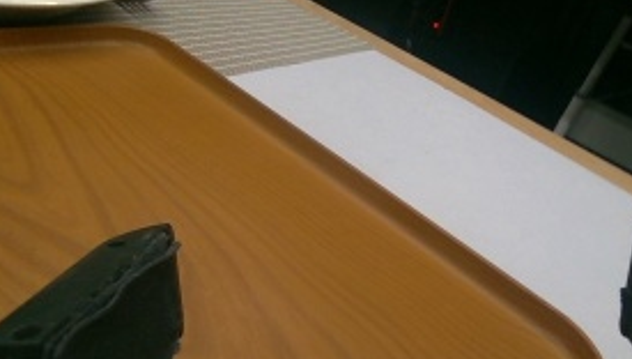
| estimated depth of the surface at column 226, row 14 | 19.4 inches |
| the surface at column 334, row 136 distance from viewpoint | 13.9 inches |
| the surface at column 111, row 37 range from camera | 14.6 inches |
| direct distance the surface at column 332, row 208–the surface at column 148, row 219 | 3.7 inches |
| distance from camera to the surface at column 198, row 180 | 10.5 inches |
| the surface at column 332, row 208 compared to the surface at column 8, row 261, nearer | The surface at column 8, row 261 |
